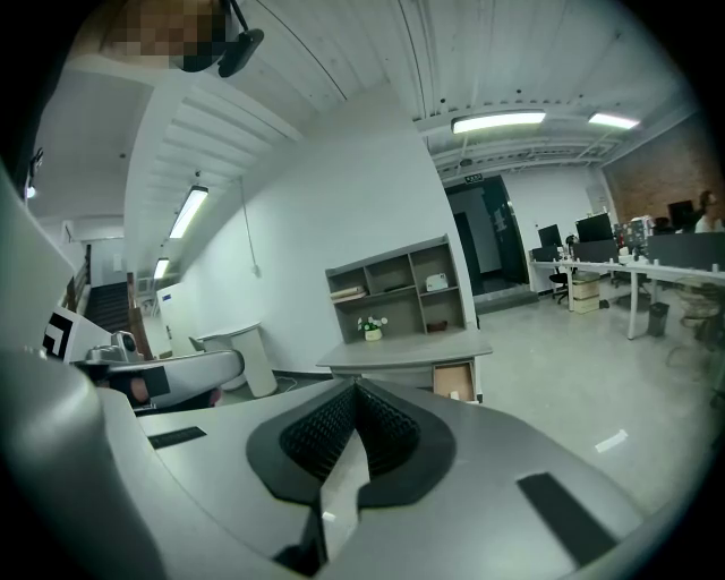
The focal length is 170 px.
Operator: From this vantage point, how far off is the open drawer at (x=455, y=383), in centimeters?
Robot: In this image, the depth of the open drawer at (x=455, y=383) is roughly 70.3 cm.
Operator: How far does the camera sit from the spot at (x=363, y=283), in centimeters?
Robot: In camera coordinates, the spot at (x=363, y=283) has a depth of 124.6 cm.
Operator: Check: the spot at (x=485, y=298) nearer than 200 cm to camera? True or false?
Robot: False
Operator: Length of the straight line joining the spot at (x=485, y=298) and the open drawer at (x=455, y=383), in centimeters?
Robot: The direct distance between the spot at (x=485, y=298) and the open drawer at (x=455, y=383) works out to 316.9 cm.
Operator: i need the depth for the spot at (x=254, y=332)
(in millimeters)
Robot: From the viewpoint of this photo, the spot at (x=254, y=332) is 1487 mm away.
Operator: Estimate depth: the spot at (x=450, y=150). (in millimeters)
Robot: Measured from the camera, the spot at (x=450, y=150) is 2008 mm away.
